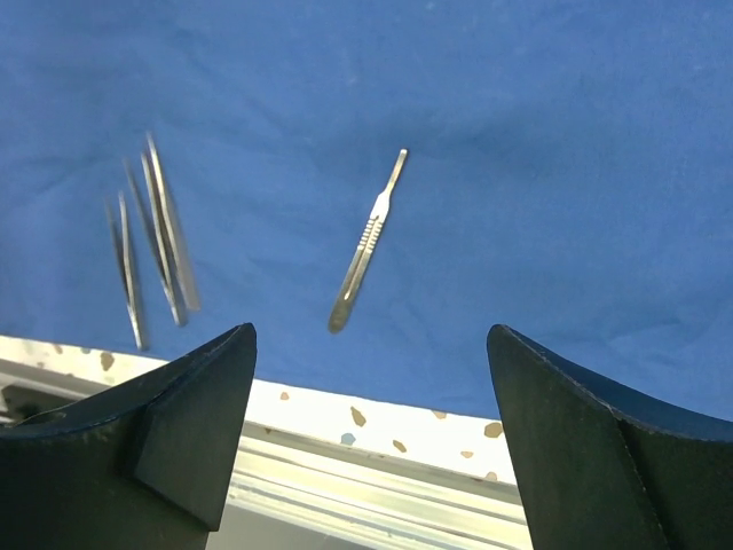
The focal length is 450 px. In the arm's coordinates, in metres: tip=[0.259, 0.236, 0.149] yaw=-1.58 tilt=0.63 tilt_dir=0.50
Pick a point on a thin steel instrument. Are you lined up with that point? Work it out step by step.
Thin steel instrument: at (349, 289)
Spot straight below the gripper: (448, 243)
Offset right in the picture ≈ -0.064 m
Offset up in the picture ≈ -0.037 m
Picture right, in the arm's axes = (cos(yaw), sin(yaw)) = (cos(-1.58), sin(-1.58)) = (-0.009, -1.000)
Picture up, in the arm's axes = (-sin(yaw), cos(yaw)) = (1.000, -0.009)
Move = offset right * picture right + offset up * picture up = -0.064 * (-0.009, -1.000) + (-0.037) * (1.000, -0.009) = (-0.036, 0.064) m
Goal = tip + move = (0.259, 0.236) + (-0.036, 0.064) = (0.223, 0.300) m
Distance to move = sqrt((-0.036)^2 + 0.064^2) = 0.073 m
Lined up (within 0.02 m)? 0.073 >= 0.02, so no
